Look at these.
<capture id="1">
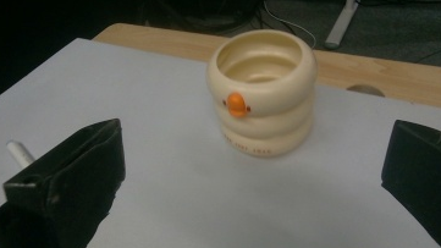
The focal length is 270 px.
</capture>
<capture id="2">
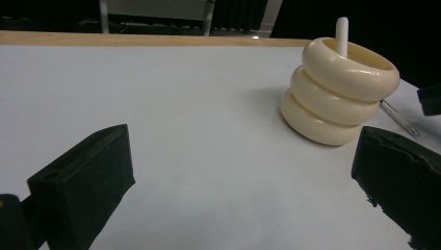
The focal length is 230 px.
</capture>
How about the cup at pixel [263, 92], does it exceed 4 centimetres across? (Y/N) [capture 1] Y
